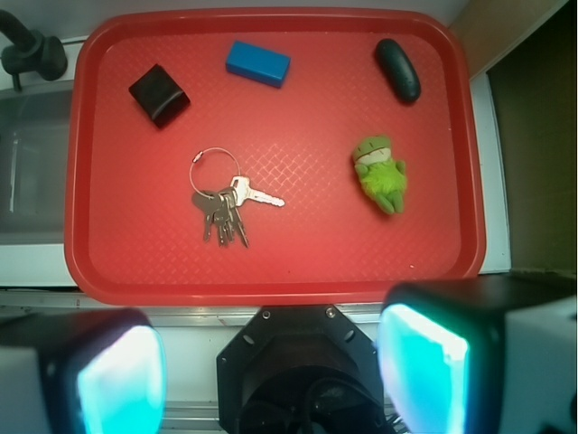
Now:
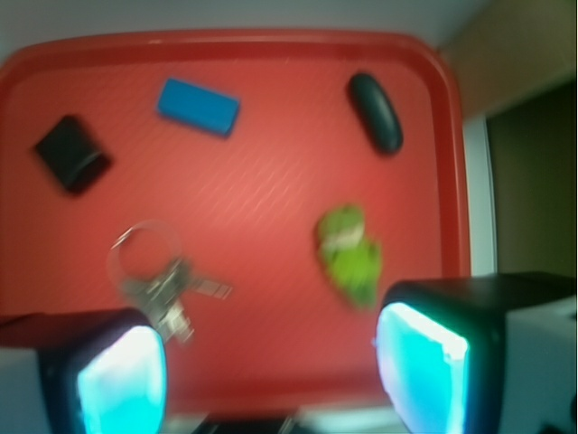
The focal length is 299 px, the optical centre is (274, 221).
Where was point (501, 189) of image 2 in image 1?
[505, 134]
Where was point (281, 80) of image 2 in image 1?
[322, 46]
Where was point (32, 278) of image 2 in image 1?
[116, 193]
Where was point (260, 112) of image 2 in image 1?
[306, 69]
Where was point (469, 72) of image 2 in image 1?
[470, 38]
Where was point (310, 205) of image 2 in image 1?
[345, 141]
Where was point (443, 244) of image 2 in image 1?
[458, 176]
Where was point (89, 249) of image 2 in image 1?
[167, 169]
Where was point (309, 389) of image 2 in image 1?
[345, 291]
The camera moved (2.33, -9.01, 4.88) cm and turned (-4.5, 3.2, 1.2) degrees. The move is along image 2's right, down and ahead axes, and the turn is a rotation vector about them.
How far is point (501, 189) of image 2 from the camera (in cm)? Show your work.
In image 1: (505, 134)
Lens distortion: too large to triangulate
Estimated depth ≈ 24.7 cm
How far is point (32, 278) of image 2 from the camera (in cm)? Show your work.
In image 1: (116, 193)
Lens distortion: too large to triangulate
Estimated depth ≈ 22.0 cm
